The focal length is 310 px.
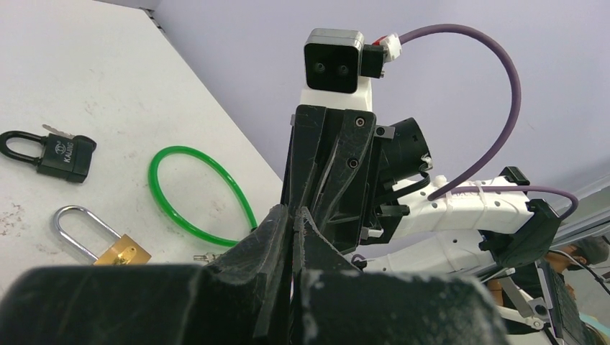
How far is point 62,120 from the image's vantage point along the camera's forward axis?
1.402 feet

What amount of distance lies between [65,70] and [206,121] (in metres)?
0.267

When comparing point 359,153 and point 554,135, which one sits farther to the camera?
point 554,135

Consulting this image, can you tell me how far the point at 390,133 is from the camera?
235 millimetres

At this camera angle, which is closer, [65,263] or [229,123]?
[65,263]

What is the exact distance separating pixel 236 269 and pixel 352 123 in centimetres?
16.5

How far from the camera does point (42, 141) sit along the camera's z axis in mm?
378

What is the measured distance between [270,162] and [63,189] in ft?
1.699

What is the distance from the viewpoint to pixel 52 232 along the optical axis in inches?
13.56

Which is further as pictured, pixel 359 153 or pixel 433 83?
pixel 433 83

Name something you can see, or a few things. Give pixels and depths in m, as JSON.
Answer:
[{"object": "brass padlock", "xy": [116, 248], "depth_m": 0.375}, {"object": "black padlock", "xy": [61, 154], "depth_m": 0.373}]

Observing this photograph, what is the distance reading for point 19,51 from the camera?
17.10 inches

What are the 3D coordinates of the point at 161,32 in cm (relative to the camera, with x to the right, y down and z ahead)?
(-34.6, -35.0, 75.2)

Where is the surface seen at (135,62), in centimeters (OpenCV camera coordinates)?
(-33.7, -22.9, 61.9)

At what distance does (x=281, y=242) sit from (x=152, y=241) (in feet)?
1.298

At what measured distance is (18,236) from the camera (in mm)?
319

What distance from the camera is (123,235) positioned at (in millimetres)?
392

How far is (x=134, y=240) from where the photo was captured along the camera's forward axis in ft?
1.357
